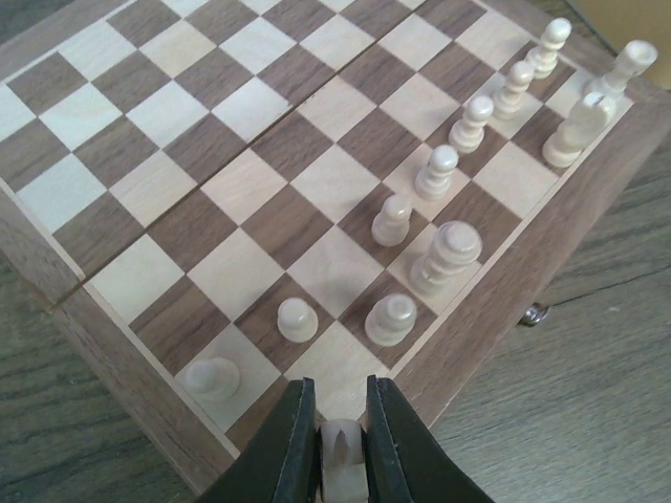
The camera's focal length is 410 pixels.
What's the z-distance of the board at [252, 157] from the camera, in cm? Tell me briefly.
Along the camera's viewing axis, the board at [252, 157] is 19.5 centimeters out.

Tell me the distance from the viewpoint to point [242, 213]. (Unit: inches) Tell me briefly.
Point [242, 213] sits 7.3 inches from the camera.

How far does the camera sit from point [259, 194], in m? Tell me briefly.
The depth of point [259, 194] is 0.188 meters.

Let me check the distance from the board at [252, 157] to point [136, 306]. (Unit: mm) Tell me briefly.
A string stretched from the board at [252, 157] to point [136, 306] would measure 84 millimeters.

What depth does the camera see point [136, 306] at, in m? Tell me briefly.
The camera is separated from point [136, 306] by 0.170 meters.

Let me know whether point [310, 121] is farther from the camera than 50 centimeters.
no

